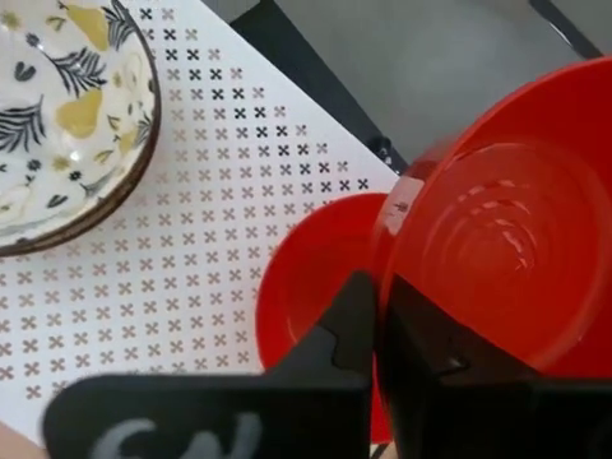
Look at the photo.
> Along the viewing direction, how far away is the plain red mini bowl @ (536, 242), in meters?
It's about 0.147 meters away.
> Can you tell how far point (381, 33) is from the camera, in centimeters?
It's roughly 143.5 centimeters from the lens.
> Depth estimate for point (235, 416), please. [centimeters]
I'd estimate 3.6 centimeters.
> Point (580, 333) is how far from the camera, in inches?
The camera is 6.1 inches from point (580, 333).
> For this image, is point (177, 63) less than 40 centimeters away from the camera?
Yes
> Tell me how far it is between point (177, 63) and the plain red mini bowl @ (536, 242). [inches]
Roughly 8.2 inches.
